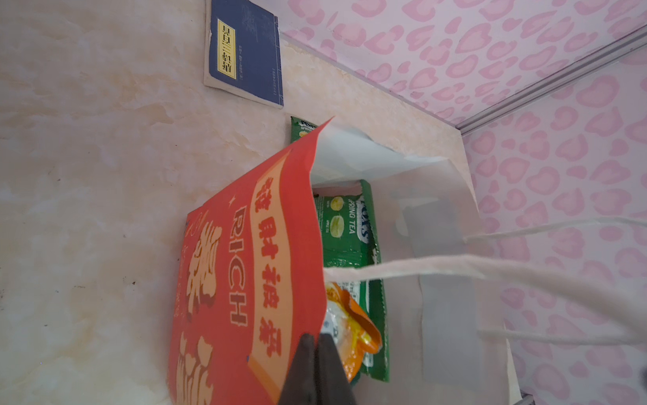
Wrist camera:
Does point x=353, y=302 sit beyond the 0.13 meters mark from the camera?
yes

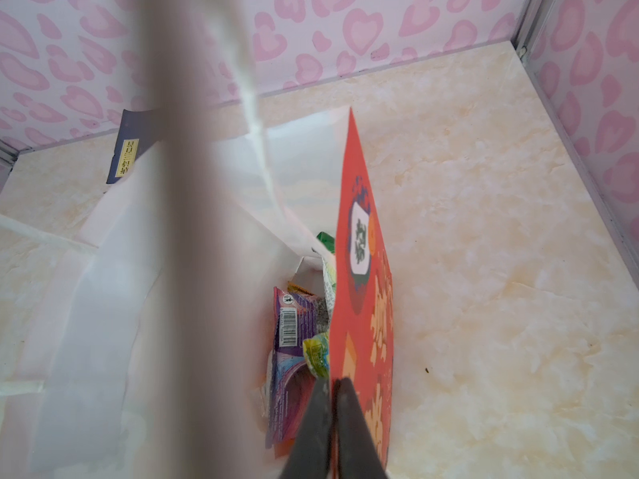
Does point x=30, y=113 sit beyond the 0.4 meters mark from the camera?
yes

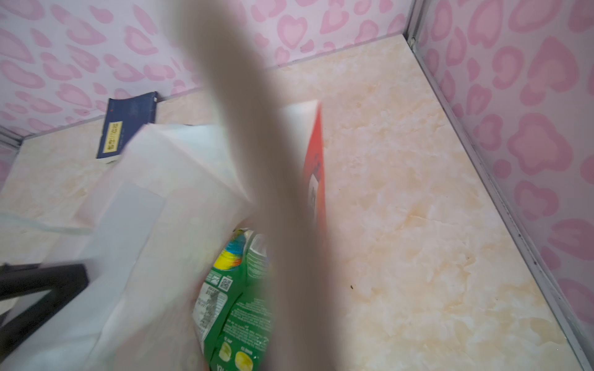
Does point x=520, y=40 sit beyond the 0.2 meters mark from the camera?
yes

